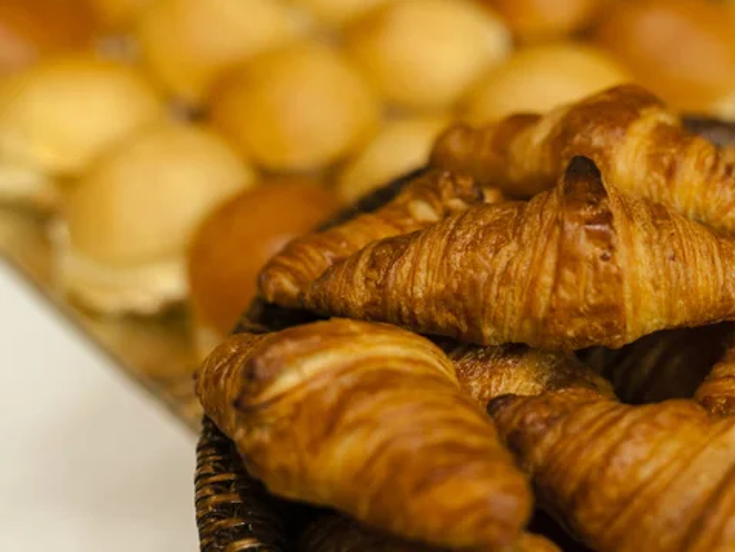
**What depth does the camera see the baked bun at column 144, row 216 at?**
about 527 mm

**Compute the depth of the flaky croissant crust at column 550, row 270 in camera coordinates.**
about 332 mm

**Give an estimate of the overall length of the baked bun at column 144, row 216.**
about 79 mm

